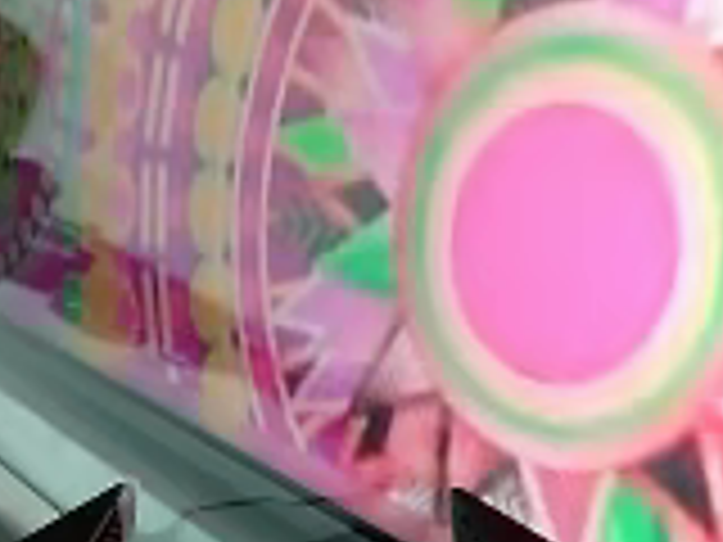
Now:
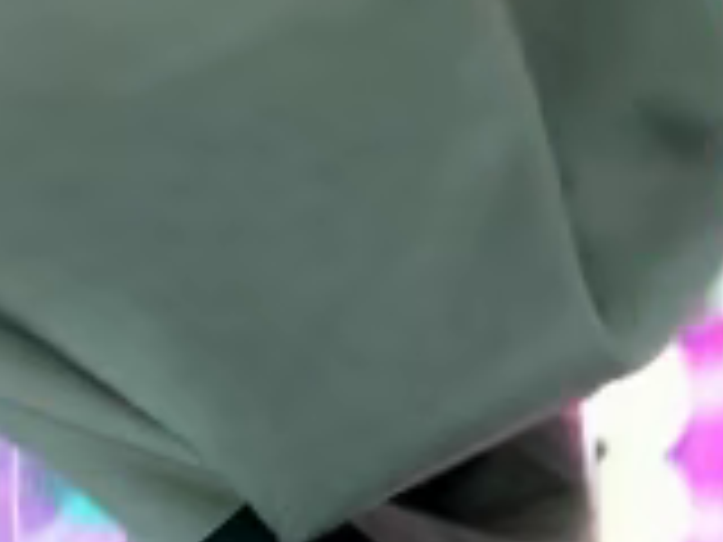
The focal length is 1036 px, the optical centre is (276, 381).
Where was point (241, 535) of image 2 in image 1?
on the gripper
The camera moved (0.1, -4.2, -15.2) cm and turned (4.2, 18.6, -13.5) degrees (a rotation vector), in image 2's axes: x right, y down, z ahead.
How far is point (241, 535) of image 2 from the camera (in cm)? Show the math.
In image 1: it moves with the camera, so can't triangulate
Depth ≈ 17.1 cm
